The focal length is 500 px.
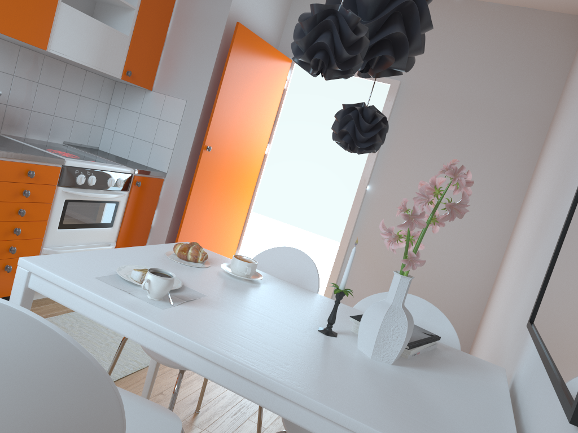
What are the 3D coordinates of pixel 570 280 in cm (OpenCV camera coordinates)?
(73, 17, 123)

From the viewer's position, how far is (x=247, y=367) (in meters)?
1.08

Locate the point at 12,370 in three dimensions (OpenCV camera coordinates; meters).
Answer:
(-0.45, 0.27, 0.86)

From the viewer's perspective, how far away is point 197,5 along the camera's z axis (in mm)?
3612

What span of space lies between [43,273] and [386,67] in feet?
3.45

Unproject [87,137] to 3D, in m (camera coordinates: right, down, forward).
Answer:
(-1.42, -0.56, 3.80)

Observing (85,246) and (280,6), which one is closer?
(85,246)

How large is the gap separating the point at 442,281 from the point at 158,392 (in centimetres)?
238

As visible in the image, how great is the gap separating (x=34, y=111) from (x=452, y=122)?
2992 millimetres

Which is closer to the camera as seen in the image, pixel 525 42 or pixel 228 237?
pixel 525 42

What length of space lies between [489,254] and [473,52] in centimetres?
152

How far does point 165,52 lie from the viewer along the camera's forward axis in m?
3.71

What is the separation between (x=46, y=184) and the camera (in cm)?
273

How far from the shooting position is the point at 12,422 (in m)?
0.92

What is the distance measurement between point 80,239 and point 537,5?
350 cm

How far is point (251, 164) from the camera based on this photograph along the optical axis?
420cm

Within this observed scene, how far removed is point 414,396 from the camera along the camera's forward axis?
46.7 inches

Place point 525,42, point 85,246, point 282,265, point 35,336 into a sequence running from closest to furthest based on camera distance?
point 35,336 < point 282,265 < point 85,246 < point 525,42

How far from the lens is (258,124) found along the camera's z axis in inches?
162

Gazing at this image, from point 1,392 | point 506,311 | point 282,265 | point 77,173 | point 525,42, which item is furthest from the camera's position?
point 525,42

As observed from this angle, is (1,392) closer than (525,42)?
Yes

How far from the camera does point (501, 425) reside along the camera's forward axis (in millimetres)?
1170

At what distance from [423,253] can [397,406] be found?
2925mm
